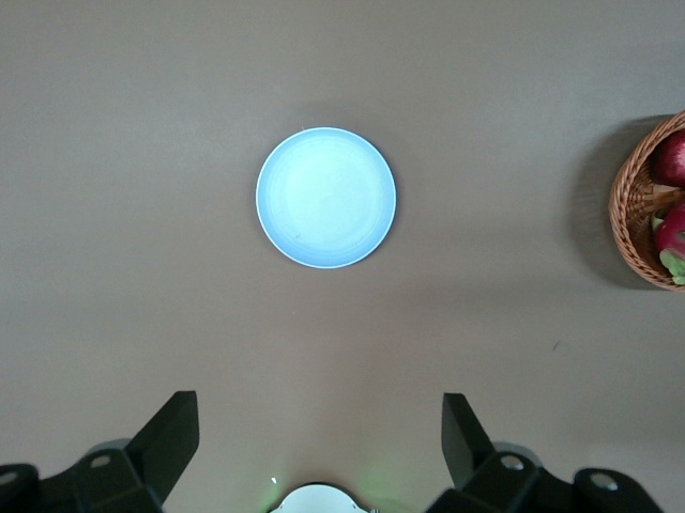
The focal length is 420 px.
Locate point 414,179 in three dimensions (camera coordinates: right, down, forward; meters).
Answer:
(0.099, -0.119, 0.598)

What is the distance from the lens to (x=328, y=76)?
57.3cm

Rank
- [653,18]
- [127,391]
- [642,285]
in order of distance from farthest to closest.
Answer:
[127,391], [642,285], [653,18]

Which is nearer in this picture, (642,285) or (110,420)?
(642,285)

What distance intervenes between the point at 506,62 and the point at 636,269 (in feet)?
1.094

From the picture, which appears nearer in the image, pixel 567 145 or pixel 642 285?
pixel 567 145

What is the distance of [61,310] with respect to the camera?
657 millimetres

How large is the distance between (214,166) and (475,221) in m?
0.390

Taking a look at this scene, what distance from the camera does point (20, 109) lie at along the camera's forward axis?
23.40 inches

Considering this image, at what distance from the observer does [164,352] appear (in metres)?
0.666

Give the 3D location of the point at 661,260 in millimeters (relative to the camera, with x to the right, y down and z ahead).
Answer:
(420, -1, 546)

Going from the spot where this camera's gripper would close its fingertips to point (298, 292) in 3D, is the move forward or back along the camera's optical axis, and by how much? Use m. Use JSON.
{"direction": "forward", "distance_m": 0.474}

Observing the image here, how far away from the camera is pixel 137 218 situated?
24.50 inches

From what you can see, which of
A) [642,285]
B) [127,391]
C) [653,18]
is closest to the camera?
[653,18]

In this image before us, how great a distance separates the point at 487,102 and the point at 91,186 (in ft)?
1.931

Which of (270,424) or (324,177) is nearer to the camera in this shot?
(324,177)

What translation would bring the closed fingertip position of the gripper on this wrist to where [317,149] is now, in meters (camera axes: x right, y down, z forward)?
(-0.030, -0.221, 0.422)

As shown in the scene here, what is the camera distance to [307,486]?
2.307ft

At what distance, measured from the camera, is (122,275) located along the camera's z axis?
0.641m

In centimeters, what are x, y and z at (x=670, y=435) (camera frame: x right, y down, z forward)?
(52.8, 28.4, 67.0)

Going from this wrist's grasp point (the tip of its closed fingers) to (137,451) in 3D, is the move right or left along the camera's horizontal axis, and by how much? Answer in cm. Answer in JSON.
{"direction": "left", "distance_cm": 4.8}

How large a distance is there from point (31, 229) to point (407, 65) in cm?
61.1

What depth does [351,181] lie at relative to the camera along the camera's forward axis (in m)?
0.596

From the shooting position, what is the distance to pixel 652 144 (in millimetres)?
513

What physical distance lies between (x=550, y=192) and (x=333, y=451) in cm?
53.5

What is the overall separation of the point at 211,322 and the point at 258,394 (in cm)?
14.3

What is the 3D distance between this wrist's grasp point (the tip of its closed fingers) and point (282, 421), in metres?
0.568
